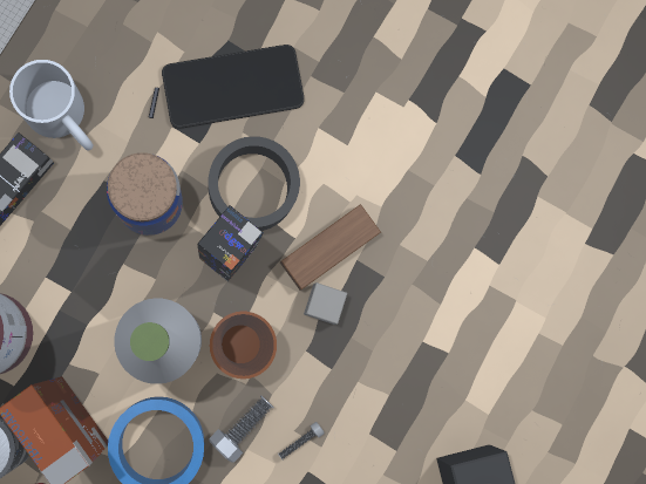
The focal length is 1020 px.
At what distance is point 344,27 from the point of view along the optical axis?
1137 mm

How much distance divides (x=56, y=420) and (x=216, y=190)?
0.298 meters

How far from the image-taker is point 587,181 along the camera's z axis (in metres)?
1.151

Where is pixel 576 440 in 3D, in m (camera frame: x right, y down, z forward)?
(0.273, 0.214, 1.123)

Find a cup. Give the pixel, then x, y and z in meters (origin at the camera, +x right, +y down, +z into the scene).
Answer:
[243, 345], at (-0.085, 0.110, 1.089)

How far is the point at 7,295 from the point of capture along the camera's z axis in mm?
1059

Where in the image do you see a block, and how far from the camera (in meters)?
(330, 247), 1.088 meters

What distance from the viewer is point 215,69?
110.9 centimetres

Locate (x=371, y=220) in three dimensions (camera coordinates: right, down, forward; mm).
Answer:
(51, -23, 1095)

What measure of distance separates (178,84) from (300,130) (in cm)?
14.2

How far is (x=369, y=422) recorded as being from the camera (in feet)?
3.611

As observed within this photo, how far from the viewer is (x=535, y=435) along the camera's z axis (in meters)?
1.119

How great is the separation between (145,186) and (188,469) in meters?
0.290

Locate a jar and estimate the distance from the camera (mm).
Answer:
(144,193), 974 mm

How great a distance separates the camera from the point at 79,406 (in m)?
1.042

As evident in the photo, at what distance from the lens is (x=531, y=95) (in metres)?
1.154
